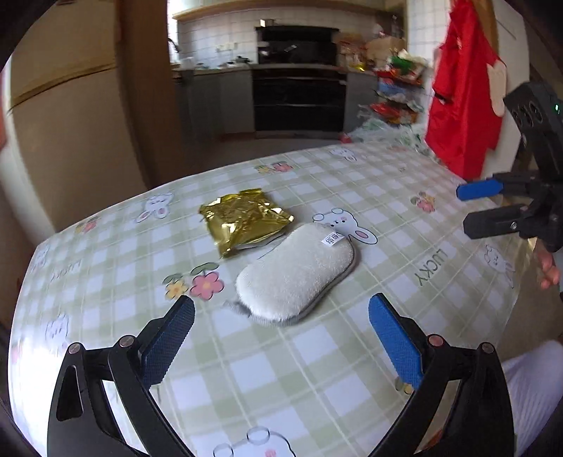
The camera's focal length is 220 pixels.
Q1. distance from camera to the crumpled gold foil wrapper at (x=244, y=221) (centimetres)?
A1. 29.1

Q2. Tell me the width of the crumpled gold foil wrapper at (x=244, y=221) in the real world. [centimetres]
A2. 10.5

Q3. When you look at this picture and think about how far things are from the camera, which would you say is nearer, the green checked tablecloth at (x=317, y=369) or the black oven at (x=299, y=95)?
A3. green checked tablecloth

